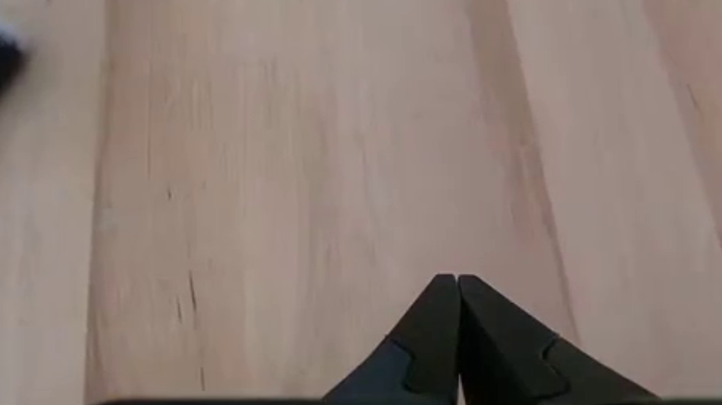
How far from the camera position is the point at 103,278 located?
0.156 meters

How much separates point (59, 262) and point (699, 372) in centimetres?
18.4

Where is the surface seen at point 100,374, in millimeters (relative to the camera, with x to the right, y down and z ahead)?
(-72, 48, 148)

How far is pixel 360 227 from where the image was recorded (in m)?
0.150

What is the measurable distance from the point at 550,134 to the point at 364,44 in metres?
0.067

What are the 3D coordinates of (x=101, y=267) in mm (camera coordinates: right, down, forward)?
(-76, 19, 158)

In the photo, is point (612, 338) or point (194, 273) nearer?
point (612, 338)

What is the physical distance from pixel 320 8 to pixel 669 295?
14.1cm

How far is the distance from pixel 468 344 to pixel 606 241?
76 mm

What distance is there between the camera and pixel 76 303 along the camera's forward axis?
0.155 meters

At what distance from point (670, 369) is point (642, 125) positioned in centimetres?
7.2

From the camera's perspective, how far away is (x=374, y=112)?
16.1 cm

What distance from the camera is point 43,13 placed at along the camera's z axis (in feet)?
0.625

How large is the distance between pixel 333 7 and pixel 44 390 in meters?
0.144

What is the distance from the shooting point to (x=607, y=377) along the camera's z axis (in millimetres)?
60

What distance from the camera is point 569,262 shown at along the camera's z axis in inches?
5.47

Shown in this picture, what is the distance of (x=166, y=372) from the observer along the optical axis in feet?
0.476

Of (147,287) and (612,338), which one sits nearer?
(612,338)

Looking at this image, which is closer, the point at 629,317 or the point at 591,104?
the point at 629,317

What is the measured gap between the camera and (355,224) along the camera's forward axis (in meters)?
0.151

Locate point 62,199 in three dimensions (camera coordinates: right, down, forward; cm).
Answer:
(-9.1, -0.1, 16.7)
